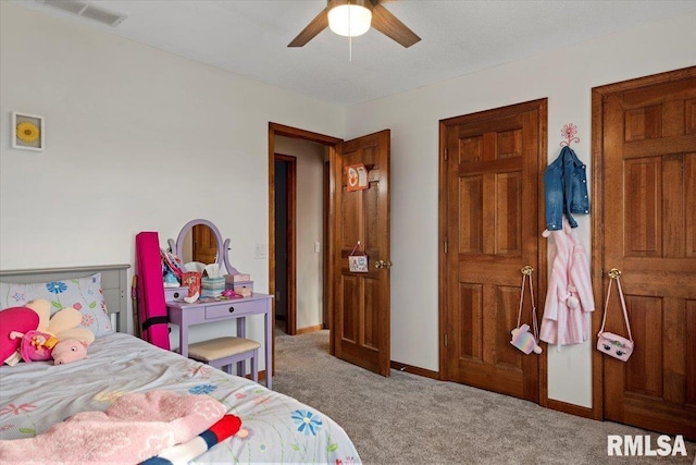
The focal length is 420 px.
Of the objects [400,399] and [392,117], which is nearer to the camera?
[400,399]

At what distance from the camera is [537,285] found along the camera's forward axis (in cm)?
300

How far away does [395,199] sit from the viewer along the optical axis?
12.6 ft

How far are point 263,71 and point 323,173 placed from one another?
7.31 ft

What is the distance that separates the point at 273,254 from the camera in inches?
144

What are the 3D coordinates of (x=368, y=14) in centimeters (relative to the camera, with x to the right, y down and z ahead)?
(9, -100, 192)

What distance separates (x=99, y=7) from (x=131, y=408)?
7.50 ft

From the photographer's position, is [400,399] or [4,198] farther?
[400,399]

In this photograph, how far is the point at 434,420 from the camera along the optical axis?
270 cm

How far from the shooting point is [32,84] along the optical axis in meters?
2.41

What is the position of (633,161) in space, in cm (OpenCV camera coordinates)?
(180, -45, 263)

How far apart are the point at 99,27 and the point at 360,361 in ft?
10.6

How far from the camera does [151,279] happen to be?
269cm

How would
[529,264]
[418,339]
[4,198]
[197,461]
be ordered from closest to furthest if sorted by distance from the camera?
[197,461] → [4,198] → [529,264] → [418,339]

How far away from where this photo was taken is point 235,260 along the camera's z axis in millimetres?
3363

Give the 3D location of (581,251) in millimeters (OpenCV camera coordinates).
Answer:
(1543, 122, 2756)

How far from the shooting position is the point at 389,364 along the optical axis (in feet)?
12.0

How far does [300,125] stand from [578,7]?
232 centimetres

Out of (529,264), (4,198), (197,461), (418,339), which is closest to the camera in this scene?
(197,461)

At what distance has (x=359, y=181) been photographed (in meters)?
3.87

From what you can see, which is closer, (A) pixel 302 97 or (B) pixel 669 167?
(B) pixel 669 167

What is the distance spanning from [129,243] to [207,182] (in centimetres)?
72

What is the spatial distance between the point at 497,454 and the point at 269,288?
2.13m
